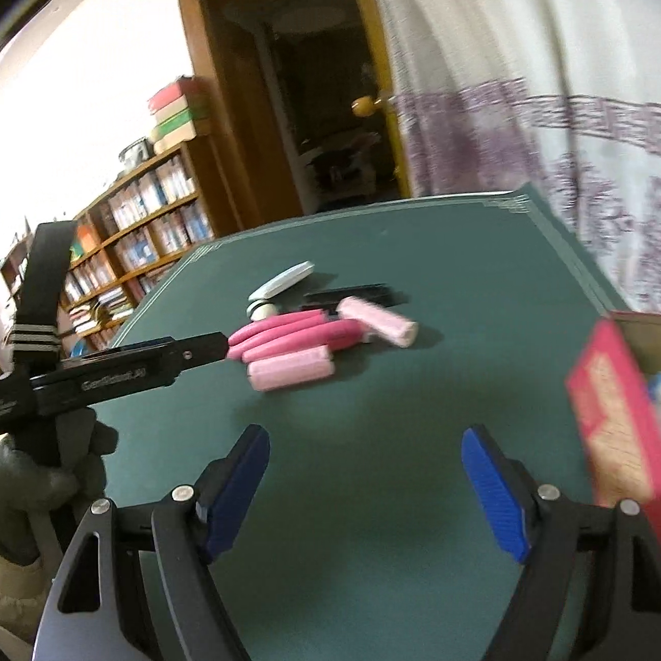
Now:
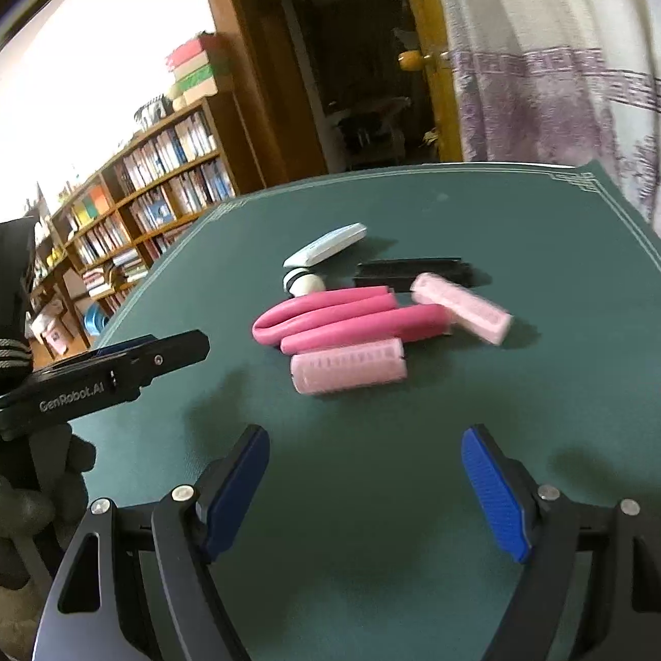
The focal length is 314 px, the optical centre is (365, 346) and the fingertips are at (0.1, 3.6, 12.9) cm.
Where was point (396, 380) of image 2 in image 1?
[325, 376]
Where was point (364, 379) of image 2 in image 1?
[302, 376]
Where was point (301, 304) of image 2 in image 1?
[259, 326]
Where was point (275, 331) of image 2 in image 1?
[240, 347]
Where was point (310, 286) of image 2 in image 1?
[267, 313]
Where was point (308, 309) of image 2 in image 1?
[264, 330]
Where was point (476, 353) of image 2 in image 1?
[389, 355]
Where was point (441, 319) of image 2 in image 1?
[358, 330]
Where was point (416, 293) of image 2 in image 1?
[342, 312]
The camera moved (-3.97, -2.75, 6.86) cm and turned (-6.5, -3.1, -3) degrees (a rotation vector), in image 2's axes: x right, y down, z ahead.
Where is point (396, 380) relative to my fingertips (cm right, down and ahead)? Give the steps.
In image 1: (325, 376)
Lens distortion: small
Corrected for the turn = (325, 376) rotated by (6.5, 3.1, 3) degrees = (342, 339)
Disparity in x = 342 - 396 = -54 px
Pixels from centre = 342 - 365 = -23 px
Depth = (focal length * move right - pixels from centre * move ahead) / disparity = (314 * (-3.97) - (-23) * 6.86) / (-54) = (-1246.58 - (-157.78)) / (-54) = -1088.8 / (-54) = 20.2 cm
Right of the camera = (x - centre x) * depth / focal length = (396 - 365) * 20.2 / 314 = 2.0 cm
Down from the camera = (y - centre y) * depth / focal length = (380 - 346) * 20.2 / 314 = 2.2 cm
From the fingertips = (right, down, depth) - fingertips = (2.0, 2.2, 20.2) - (0.1, 3.6, 12.9) = (1.9, -1.4, 7.3) cm
Between the fingers? no
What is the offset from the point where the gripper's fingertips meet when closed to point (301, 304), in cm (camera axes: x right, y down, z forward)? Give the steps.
In image 1: (259, 326)
Lens distortion: too large to triangulate
Estimated depth ≈ 23.5 cm
Right of the camera = (x - centre x) * depth / focal length = (301 - 365) * 23.5 / 314 = -4.8 cm
Down from the camera = (y - centre y) * depth / focal length = (304 - 346) * 23.5 / 314 = -3.1 cm
From the fingertips = (right, down, depth) - fingertips = (-4.8, -3.1, 23.5) - (0.1, 3.6, 12.9) = (-4.9, -6.7, 10.6) cm
Between the fingers? no
